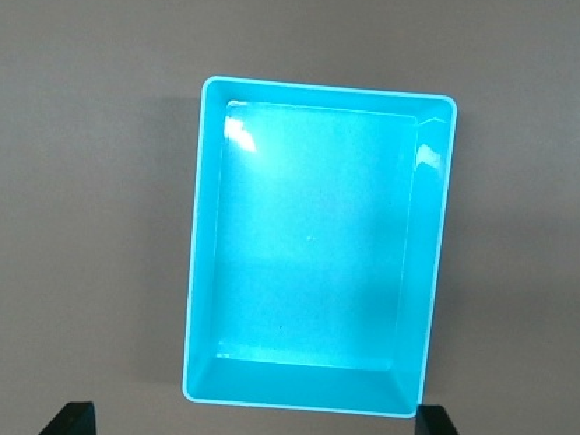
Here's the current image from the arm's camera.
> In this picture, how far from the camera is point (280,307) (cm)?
I'd say 63.5 cm.
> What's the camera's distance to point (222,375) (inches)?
Estimated at 23.5 in.
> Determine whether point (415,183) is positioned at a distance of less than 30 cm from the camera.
No
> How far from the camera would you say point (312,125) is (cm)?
I'd say 61.5 cm.
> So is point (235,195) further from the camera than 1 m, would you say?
No
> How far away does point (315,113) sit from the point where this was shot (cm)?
I'd estimate 61.4 cm.
